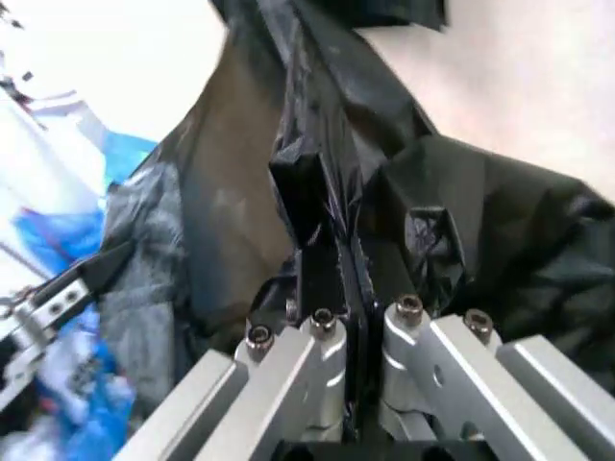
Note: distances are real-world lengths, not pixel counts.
Pixel (20, 185) lies at a distance from pixel (560, 61) of about 52.5 in.
Pixel (115, 150) and pixel (578, 50) are 29.5 in apart.
Of pixel (560, 61) and pixel (20, 185), the camera is farther from pixel (20, 185).
The direct distance between pixel (24, 310) and pixel (429, 55) works out to 17.3 in.
From the lens, pixel (118, 257) is about 8.6 in away.
Pixel (429, 55) has a depth from the camera of 15.1 in.
